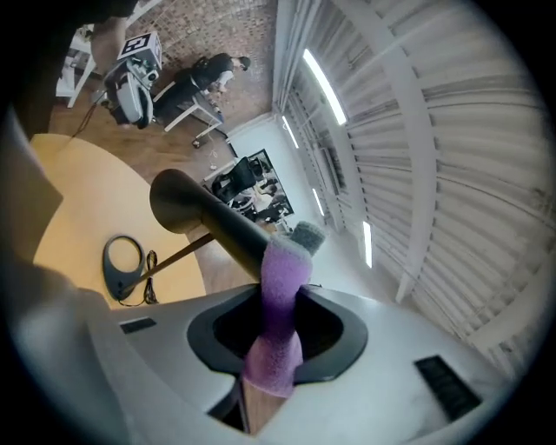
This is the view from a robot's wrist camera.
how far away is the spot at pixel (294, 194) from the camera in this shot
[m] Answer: 5.64 m.
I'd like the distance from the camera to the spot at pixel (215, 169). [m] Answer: 2.84 m.
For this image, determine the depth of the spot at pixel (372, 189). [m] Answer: 2.31 m.
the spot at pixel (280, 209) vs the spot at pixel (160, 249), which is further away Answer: The spot at pixel (280, 209).
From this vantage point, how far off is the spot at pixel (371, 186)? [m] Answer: 2.30 m.
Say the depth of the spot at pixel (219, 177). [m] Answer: 1.85 m.
